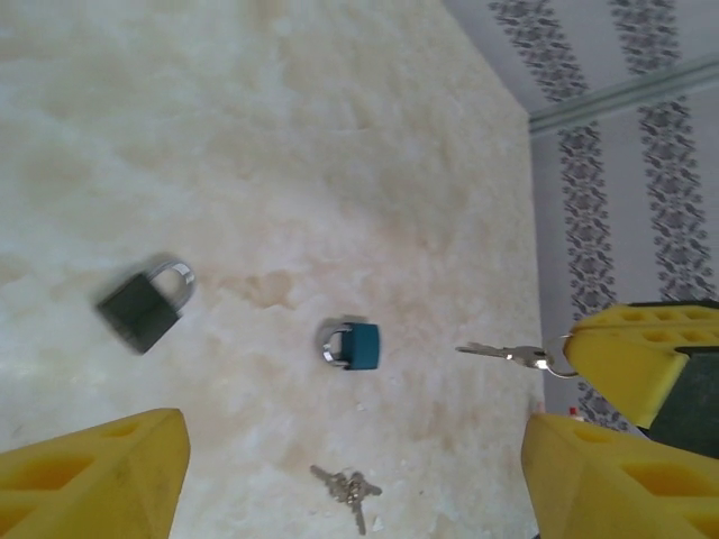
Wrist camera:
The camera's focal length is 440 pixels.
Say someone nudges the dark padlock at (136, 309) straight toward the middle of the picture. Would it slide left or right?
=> Right.
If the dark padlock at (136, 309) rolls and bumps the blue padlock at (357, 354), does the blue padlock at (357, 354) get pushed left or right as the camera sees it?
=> Right.
